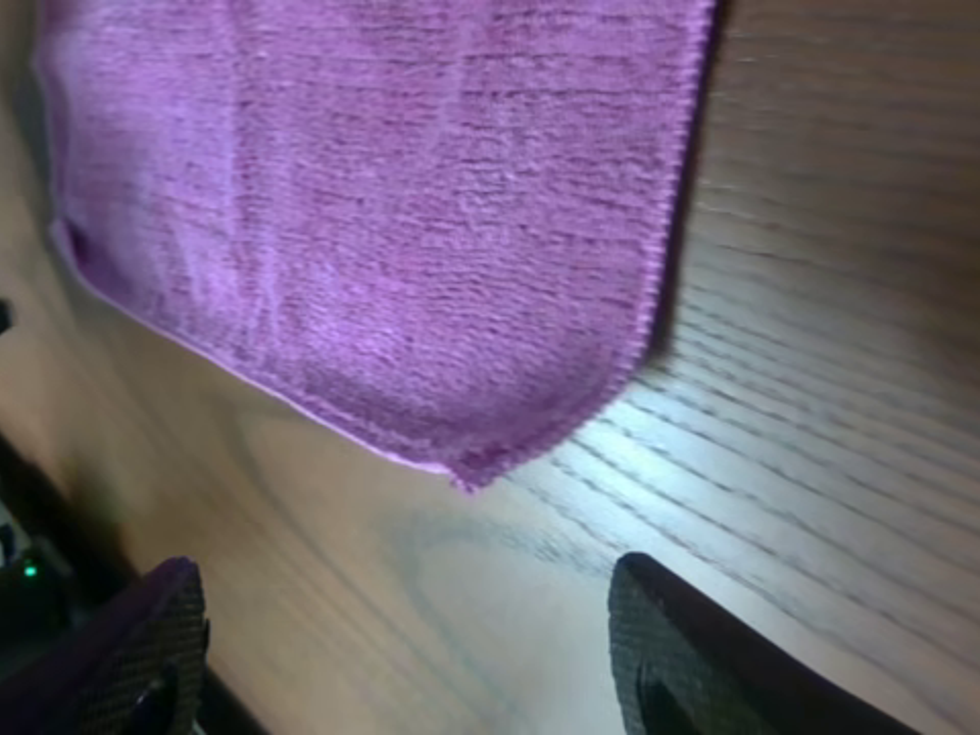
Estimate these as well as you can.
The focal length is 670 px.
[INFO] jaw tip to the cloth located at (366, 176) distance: 0.126 metres.
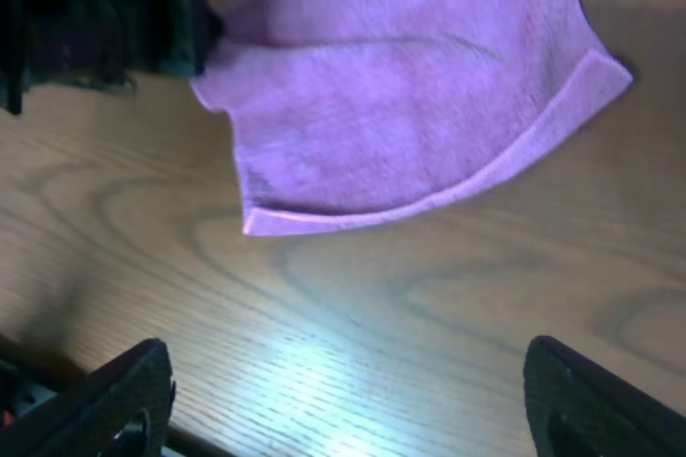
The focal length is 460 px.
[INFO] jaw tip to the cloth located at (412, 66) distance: 0.299 metres.
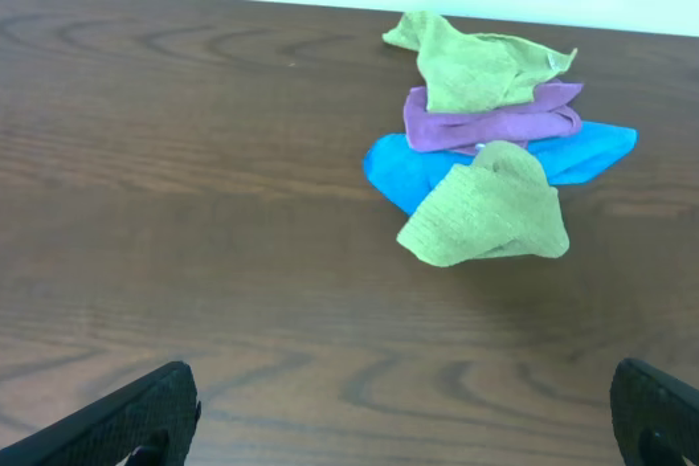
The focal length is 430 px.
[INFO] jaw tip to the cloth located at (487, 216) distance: 0.331 metres.
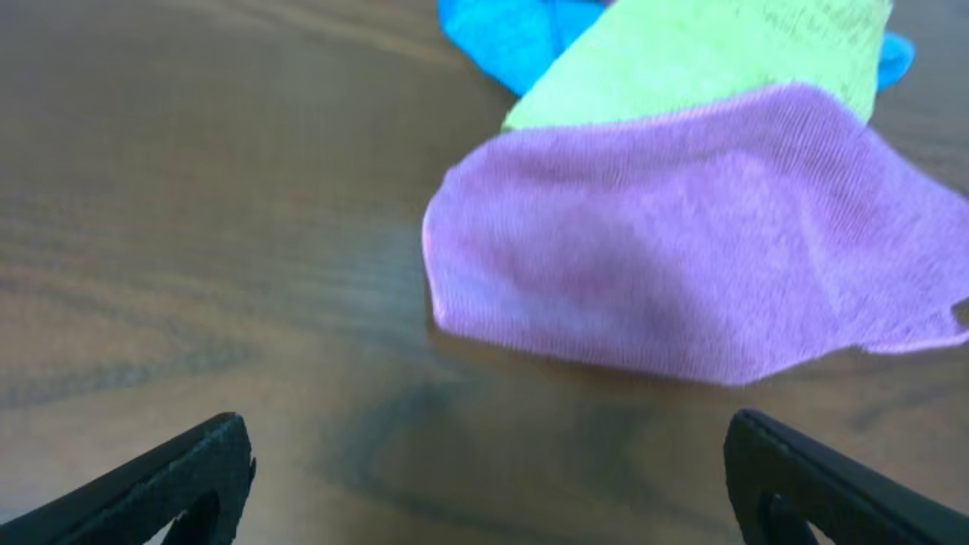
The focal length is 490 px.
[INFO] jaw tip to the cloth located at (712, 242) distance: 0.154 metres.
